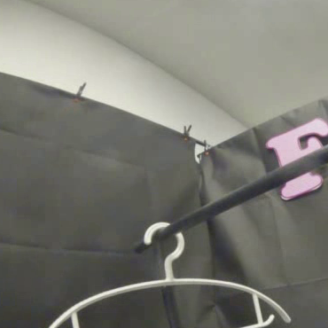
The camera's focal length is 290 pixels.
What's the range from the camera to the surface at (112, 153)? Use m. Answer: Approximately 1.258 m
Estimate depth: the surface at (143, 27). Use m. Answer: Approximately 2.393 m
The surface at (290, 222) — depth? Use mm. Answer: Approximately 995 mm
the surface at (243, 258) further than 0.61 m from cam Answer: Yep
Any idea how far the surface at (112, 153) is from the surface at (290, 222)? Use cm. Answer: Approximately 82.3 cm
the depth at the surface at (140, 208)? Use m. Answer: Approximately 1.147 m
